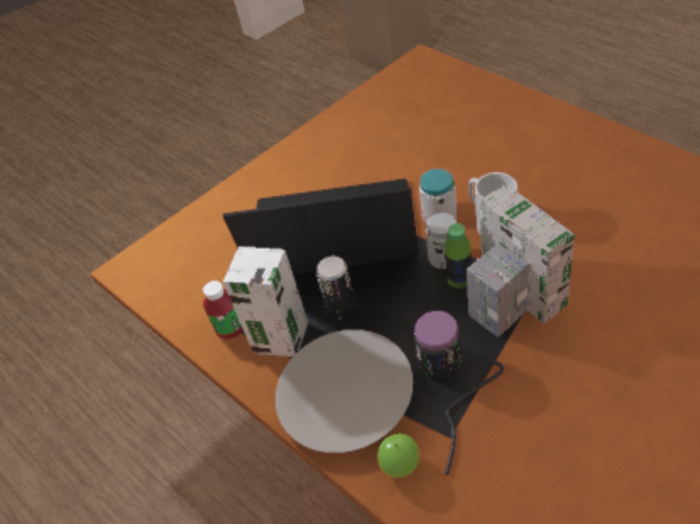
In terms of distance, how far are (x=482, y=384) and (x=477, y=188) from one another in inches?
15.10

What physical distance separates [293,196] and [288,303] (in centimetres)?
37.8

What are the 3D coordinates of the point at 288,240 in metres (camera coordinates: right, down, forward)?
(-0.108, -0.039, 1.320)

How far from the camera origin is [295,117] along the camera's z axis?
2828mm

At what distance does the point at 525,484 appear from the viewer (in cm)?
107.1

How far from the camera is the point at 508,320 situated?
1.234 meters

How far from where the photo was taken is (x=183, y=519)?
1.839m

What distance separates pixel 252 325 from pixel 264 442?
781 mm

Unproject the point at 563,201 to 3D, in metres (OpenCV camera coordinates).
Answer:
(0.439, -0.121, 1.428)

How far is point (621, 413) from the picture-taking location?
1.113 m

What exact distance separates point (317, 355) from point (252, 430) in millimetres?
772

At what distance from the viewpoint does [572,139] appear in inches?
60.98

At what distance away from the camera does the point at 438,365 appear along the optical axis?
1.176 meters

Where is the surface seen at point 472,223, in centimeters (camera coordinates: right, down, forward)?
(24.7, -7.6, 142.7)

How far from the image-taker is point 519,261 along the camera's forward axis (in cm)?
118.0

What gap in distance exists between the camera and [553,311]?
1.241m

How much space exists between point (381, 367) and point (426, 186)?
0.359 m
